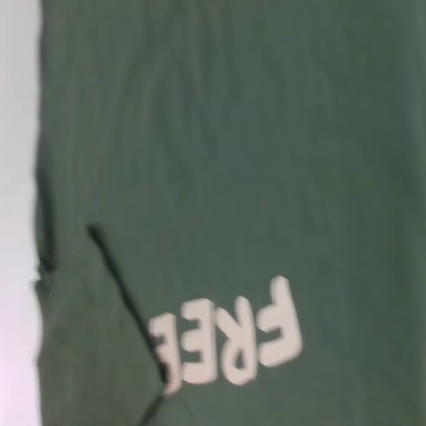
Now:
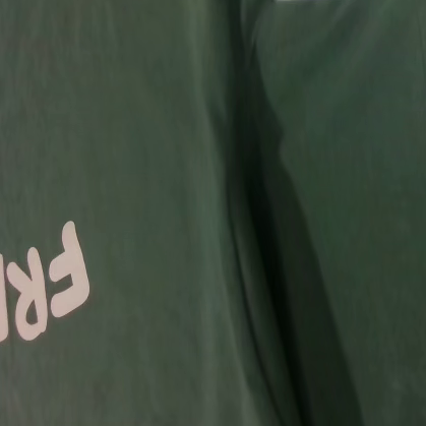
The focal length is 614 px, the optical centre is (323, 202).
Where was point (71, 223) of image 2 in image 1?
[282, 278]
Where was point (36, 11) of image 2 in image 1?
[251, 81]
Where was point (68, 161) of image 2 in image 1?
[281, 220]
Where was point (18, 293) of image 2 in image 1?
[226, 338]
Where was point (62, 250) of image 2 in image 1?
[271, 302]
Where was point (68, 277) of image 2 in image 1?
[278, 328]
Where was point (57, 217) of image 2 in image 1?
[265, 269]
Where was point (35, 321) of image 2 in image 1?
[242, 367]
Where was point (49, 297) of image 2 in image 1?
[258, 345]
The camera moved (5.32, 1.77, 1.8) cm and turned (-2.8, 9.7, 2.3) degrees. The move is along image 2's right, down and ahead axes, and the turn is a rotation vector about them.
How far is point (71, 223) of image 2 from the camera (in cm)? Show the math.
Match in image 1: (282, 278)
Lens distortion: small
Corrected for the turn = (282, 278) rotated by (2.8, -9.7, -2.3) degrees = (178, 253)
Parallax in x = 178 - 71 = 107 px
Pixels from centre = 178 - 323 = -145 px
Depth = (focal length * move right - pixels from centre * move ahead) / parallax = (614 * 5.32 - (-145) * 1.8) / 107 = (3266.48 - (-261)) / 107 = 3527.48 / 107 = 33.0 cm
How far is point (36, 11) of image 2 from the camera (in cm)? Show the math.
Match in image 1: (251, 81)
Lens distortion: small
Corrected for the turn = (251, 81) rotated by (2.8, -9.7, -2.3) degrees = (135, 50)
Parallax in x = 135 - 36 = 99 px
Pixels from centre = 135 - 323 = -188 px
Depth = (focal length * move right - pixels from centre * move ahead) / parallax = (614 * 5.32 - (-188) * 1.8) / 99 = (3266.48 - (-338.4)) / 99 = 3604.88 / 99 = 36.4 cm
